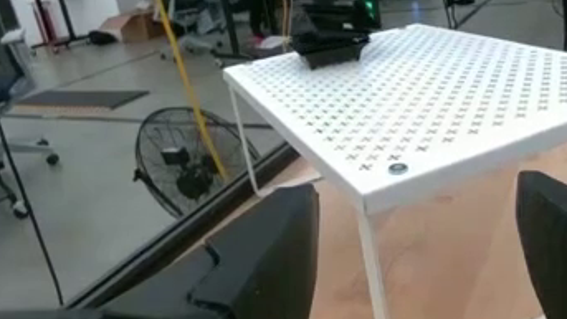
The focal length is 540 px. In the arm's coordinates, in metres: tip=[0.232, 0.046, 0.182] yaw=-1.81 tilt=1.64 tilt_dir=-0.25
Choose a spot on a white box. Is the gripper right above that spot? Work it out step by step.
White box: pixel (458, 101)
Where the gripper would land: below the picture
Gap right in the picture ≈ 0.041 m
Gap up in the picture ≈ 0.215 m
Picture right, in the arm's axes = (cos(yaw), sin(yaw)) = (cos(-1.81), sin(-1.81)) = (-0.237, -0.972)
Picture up, in the arm's axes = (-sin(yaw), cos(yaw)) = (0.972, -0.237)
Move = gap right × picture right + gap up × picture up = 0.041 × (-0.237, -0.972) + 0.215 × (0.972, -0.237) = (0.199, -0.091) m
Goal = tip + move = (0.232, 0.046) + (0.199, -0.091) = (0.431, -0.045) m
Length of the move = √(0.199² + (-0.091)²) = 0.219 m
Lined up (within 0.02 m)? 0.219 ≥ 0.02, so no
